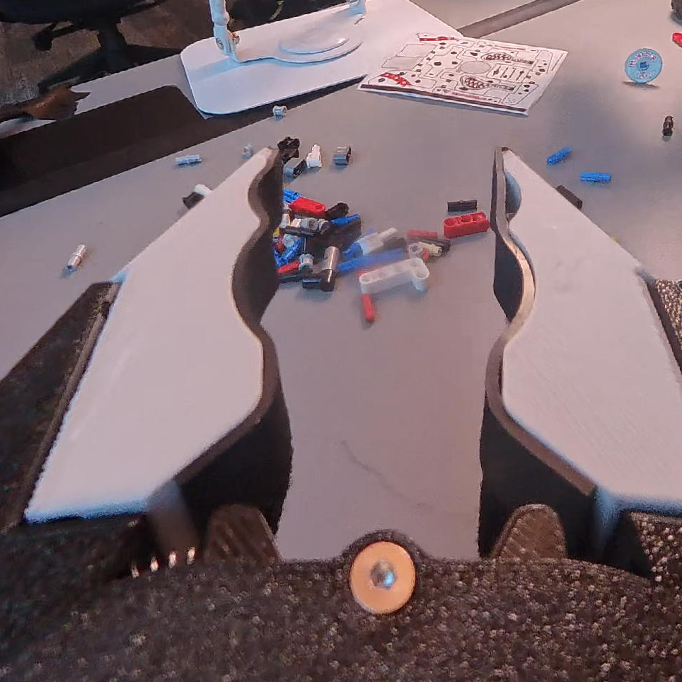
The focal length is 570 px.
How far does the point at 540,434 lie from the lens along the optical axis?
7.2 cm

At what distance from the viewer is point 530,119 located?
0.342 meters

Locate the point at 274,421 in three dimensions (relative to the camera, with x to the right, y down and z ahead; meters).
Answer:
(-0.008, 0.009, 0.076)

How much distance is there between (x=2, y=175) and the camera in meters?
0.398

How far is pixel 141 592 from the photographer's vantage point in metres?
0.059

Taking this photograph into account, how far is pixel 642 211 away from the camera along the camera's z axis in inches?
10.66

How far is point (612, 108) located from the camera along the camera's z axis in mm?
336

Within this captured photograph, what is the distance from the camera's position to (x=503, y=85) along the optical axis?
37.1cm

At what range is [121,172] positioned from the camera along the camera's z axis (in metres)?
0.377

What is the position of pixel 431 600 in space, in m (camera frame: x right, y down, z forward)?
(0.009, 0.022, 0.057)

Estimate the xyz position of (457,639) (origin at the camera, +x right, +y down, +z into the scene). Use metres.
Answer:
(0.010, 0.024, 0.054)

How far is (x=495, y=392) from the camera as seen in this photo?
7.7 cm
